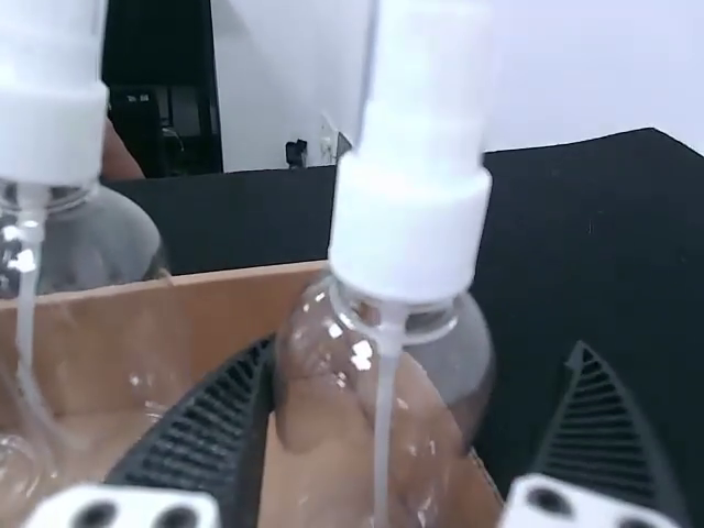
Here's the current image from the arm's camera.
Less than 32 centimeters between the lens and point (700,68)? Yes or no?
no

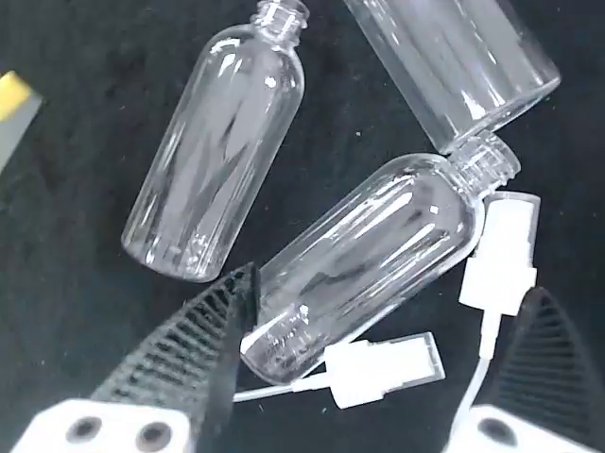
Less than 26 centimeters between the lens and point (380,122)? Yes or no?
yes

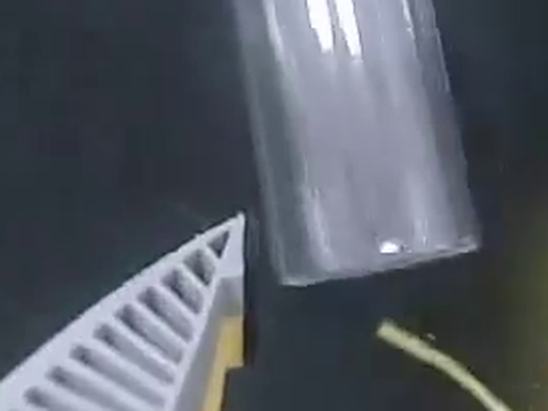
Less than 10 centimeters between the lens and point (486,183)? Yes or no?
no

